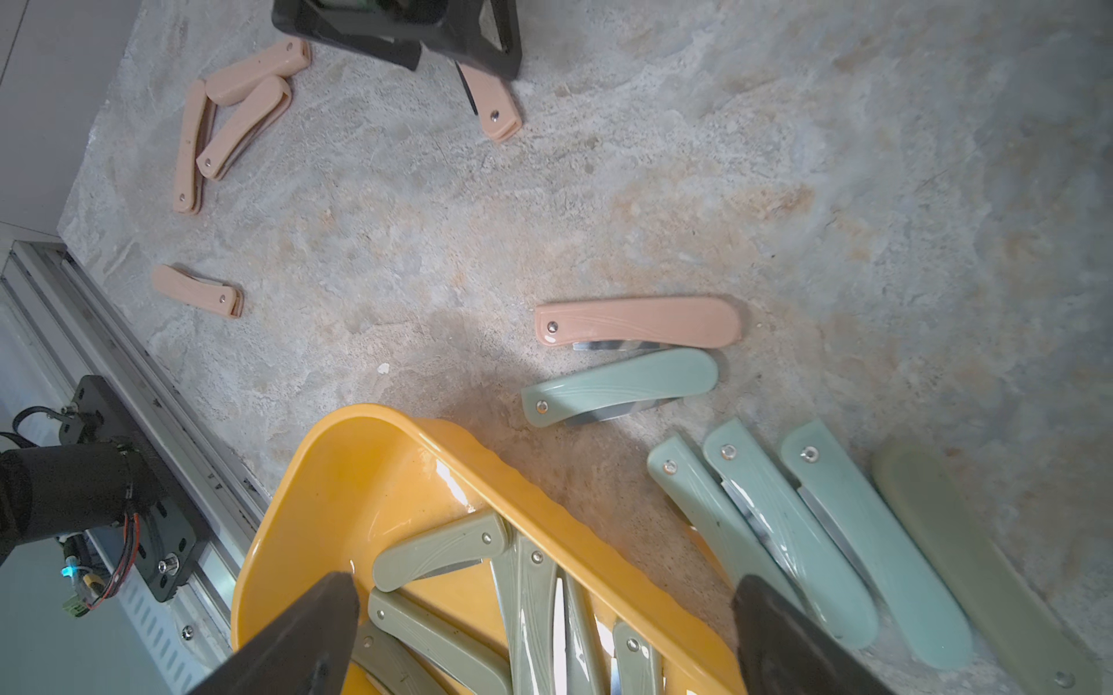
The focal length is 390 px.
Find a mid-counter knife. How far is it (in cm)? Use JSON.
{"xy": [638, 322], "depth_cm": 19.5}
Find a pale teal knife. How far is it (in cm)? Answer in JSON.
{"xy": [621, 386], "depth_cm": 19.6}
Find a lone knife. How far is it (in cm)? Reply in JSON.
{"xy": [196, 291], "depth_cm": 31.5}
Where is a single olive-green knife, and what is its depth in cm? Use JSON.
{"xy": [987, 572], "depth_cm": 14.7}
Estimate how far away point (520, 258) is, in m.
0.229
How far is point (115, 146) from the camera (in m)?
0.383
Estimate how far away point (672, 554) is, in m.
0.192
